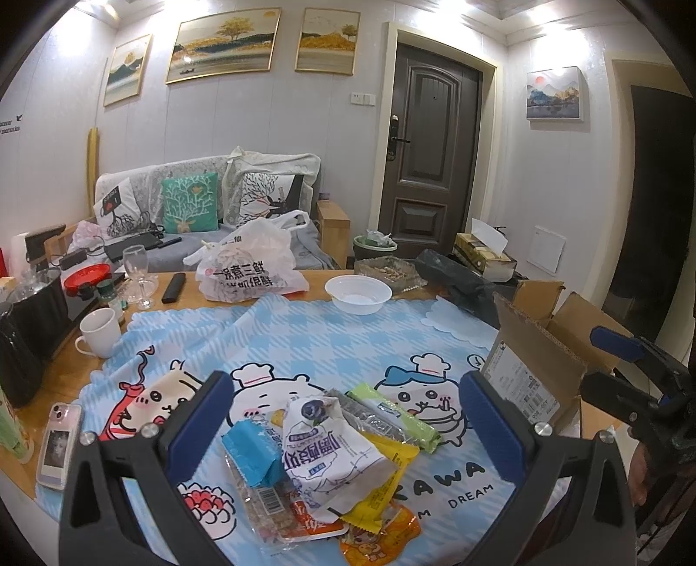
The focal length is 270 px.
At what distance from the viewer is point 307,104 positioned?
146.0 cm

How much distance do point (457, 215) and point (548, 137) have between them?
116.0cm

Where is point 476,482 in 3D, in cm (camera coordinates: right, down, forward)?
(14.8, 21.6, 22.5)

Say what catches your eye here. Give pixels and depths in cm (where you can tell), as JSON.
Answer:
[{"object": "white bowl", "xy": [357, 294], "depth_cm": 60.8}, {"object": "white plastic bag", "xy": [250, 270], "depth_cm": 49.5}, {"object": "phone", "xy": [59, 440]}, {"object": "blue cartoon tablecloth", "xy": [304, 340], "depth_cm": 45.7}, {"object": "orange packet", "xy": [383, 535]}, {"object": "wine glass", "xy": [135, 270]}]

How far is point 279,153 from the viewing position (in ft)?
5.178

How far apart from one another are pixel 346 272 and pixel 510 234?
182.3 cm

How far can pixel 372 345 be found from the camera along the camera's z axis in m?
0.461

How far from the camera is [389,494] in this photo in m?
0.188

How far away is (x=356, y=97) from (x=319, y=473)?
201.1 centimetres

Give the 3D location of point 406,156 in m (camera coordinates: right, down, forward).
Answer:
(0.478, -1.134, 1.940)

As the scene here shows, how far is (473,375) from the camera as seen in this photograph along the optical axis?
0.334 feet

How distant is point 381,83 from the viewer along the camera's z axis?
1459 mm

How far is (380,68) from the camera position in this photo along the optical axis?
54.98 inches

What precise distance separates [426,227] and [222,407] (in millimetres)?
2383

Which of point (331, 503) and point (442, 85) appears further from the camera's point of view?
point (442, 85)

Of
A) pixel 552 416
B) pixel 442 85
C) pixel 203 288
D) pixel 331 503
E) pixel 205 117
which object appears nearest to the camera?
pixel 331 503

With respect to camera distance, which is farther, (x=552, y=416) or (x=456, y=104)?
(x=456, y=104)

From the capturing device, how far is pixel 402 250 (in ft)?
7.596
